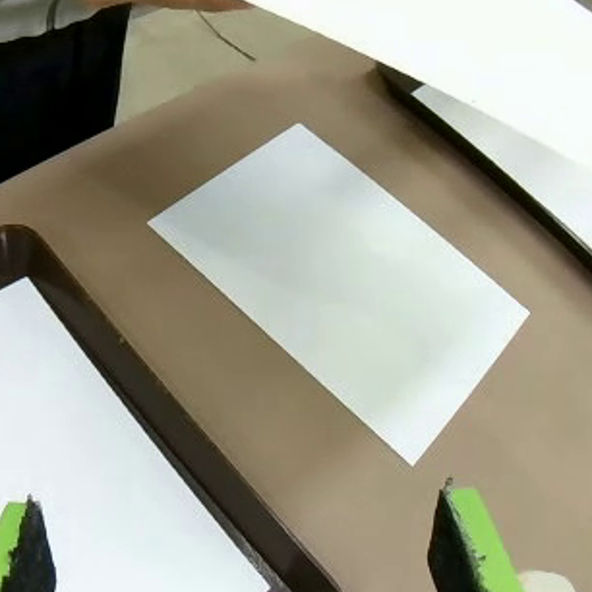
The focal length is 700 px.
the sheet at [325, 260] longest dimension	29 centimetres
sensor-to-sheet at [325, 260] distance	60 centimetres
